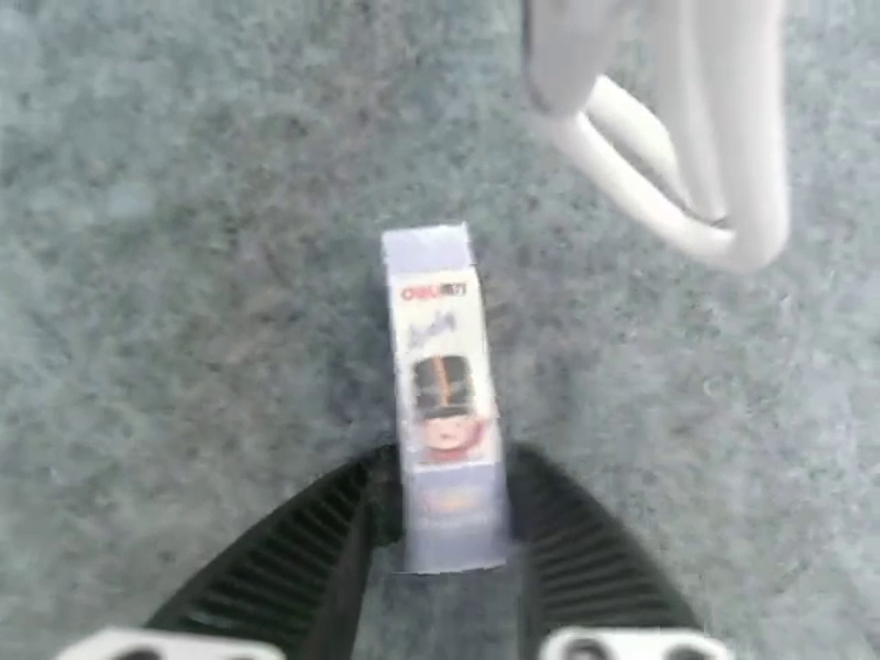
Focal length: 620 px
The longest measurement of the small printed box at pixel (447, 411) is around 0.07 meters.
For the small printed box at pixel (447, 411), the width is 0.02 meters.
